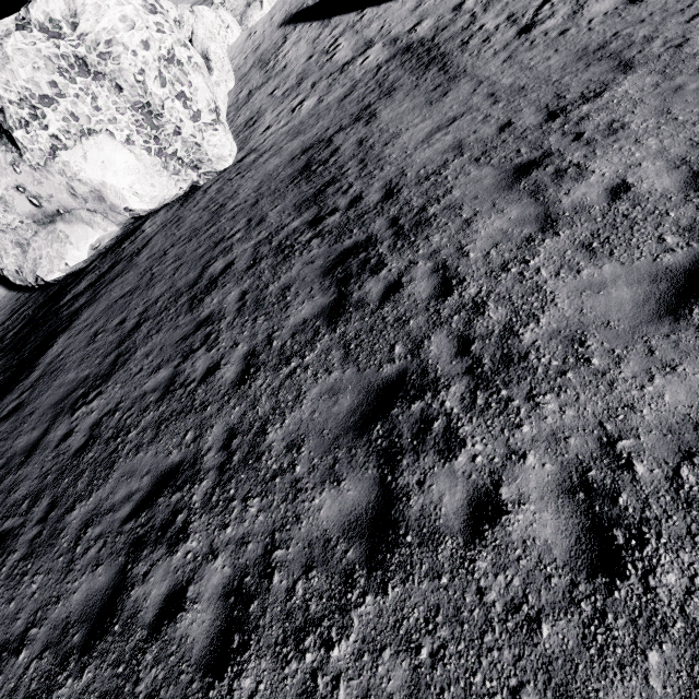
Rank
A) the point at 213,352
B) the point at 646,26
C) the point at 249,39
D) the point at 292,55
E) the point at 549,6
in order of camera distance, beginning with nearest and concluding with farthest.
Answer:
the point at 213,352, the point at 646,26, the point at 549,6, the point at 292,55, the point at 249,39

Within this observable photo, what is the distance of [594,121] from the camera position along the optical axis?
24.4 ft

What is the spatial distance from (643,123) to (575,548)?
7.98 metres

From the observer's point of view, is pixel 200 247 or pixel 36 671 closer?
pixel 36 671

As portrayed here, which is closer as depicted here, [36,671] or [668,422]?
[668,422]

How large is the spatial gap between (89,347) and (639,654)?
1357 centimetres

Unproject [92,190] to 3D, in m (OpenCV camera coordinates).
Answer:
(-10.37, -6.41, 14.09)

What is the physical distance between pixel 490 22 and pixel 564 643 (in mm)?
19296

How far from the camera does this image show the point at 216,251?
11297mm

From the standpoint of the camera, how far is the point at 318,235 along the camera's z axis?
9188mm

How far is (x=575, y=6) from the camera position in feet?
39.0

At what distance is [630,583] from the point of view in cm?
299

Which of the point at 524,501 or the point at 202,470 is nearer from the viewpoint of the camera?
the point at 524,501

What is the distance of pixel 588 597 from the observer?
3.04 meters

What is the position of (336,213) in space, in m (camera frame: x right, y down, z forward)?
(-0.34, -3.70, 9.50)

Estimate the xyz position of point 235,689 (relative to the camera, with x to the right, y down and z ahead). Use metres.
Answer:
(-1.19, 3.54, 3.64)

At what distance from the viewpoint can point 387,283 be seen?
6805 millimetres

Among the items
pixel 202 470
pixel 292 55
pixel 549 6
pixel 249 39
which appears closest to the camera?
pixel 202 470

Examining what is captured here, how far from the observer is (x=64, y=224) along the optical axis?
15438mm

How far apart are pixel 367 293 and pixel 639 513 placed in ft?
16.6

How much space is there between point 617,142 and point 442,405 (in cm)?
644

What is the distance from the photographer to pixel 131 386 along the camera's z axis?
836 cm

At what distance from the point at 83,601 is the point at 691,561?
731 cm
